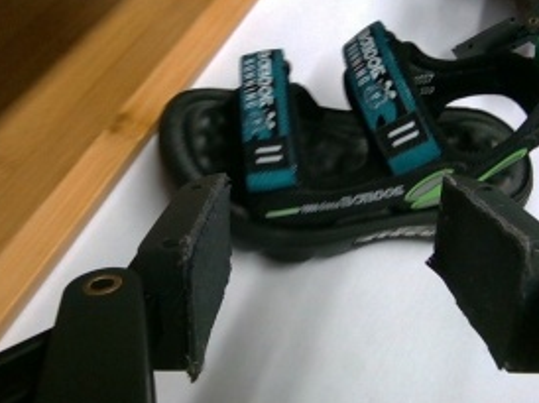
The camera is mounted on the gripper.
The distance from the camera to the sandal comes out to 7in.
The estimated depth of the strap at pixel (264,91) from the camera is 7in.
